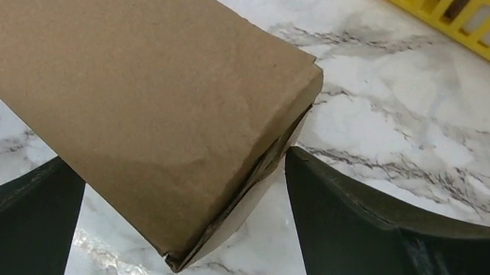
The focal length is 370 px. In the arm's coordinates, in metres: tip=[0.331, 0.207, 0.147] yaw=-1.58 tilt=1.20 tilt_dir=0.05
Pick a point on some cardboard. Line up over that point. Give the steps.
Cardboard: at (168, 101)
Going straight down, the gripper lands at: (183, 157)
Error right in the image ≈ 0.002 m
Error up in the image ≈ 0.011 m
Image right, in the arm's axes = (cos(yaw), sin(yaw)) = (cos(-1.58), sin(-1.58)) = (-0.009, -1.000)
Image up, in the arm's axes = (-sin(yaw), cos(yaw)) = (1.000, -0.009)
Move = error right * image right + error up * image up = 0.002 * (-0.009, -1.000) + 0.011 * (1.000, -0.009) = (0.011, -0.002) m
Target = tip + move = (0.331, 0.207) + (0.011, -0.002) = (0.342, 0.205) m
Length of the move = sqrt(0.011^2 + (-0.002)^2) = 0.011 m
Lined up before the move (within 0.02 m)? 0.011 < 0.02, so yes
